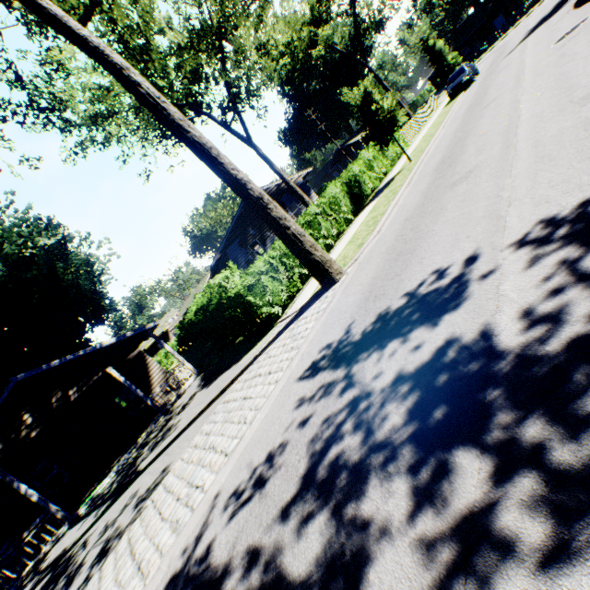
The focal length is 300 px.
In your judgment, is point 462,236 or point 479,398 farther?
point 462,236

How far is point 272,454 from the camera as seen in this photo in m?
4.73

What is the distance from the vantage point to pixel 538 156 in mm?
5605

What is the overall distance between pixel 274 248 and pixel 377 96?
34.2ft

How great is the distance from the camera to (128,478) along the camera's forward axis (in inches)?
421

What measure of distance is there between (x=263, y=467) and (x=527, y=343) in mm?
3989

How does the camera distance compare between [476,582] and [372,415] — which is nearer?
[476,582]

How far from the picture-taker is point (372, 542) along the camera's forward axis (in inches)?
99.9

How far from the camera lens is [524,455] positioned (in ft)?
7.19

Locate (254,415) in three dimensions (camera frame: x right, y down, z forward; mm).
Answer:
(-869, 2606, 6391)

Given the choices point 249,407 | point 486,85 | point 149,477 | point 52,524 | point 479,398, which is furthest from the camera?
point 486,85

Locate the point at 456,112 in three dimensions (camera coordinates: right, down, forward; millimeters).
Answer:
(9983, -11235, 18203)

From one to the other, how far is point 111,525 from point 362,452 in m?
8.95

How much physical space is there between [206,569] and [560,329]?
499cm

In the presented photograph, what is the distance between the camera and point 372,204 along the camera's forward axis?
1530cm

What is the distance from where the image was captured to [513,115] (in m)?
8.88

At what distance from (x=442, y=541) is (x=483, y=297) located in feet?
9.11

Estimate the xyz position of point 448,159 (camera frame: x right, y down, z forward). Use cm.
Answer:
(560, -493, 1076)

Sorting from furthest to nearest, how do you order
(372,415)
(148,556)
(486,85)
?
(486,85), (148,556), (372,415)

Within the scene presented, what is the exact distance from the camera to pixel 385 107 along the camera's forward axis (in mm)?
15305

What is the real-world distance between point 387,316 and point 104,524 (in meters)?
10.3

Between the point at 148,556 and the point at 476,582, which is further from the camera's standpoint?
the point at 148,556

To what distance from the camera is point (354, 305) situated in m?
6.88
